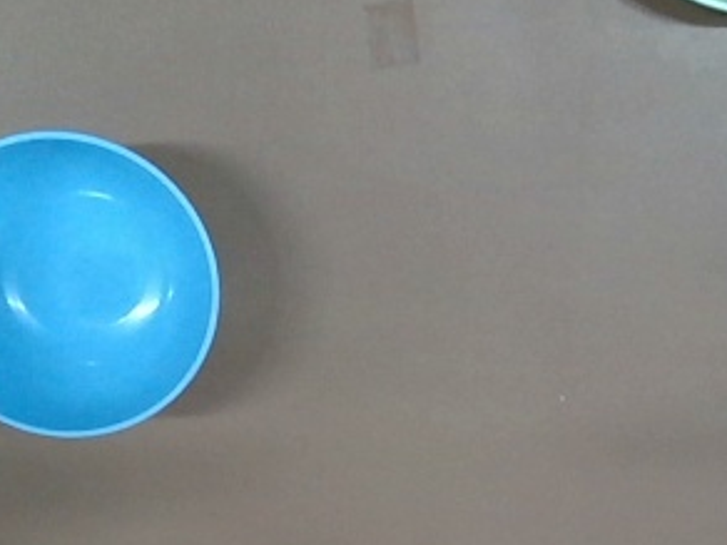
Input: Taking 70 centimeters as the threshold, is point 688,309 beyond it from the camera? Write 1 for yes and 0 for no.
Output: 0
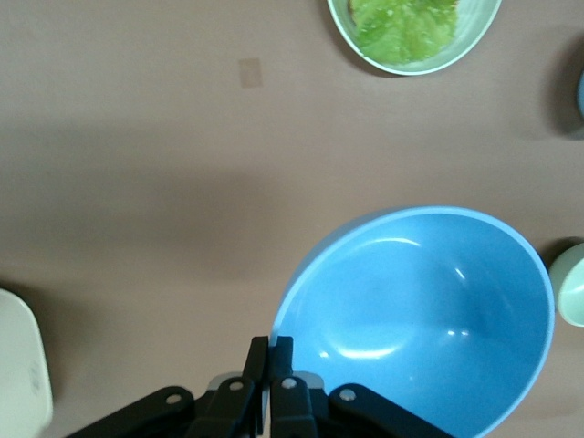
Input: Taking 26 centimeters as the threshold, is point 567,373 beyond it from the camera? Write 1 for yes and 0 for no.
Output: 1
